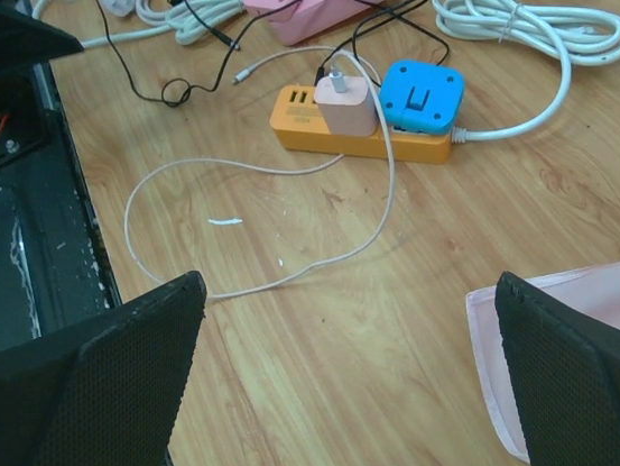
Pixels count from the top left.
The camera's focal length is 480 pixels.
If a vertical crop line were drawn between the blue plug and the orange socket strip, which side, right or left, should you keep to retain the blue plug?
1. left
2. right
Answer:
2
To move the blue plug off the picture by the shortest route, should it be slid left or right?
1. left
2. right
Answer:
2
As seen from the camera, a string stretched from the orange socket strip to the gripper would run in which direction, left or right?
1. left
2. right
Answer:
2
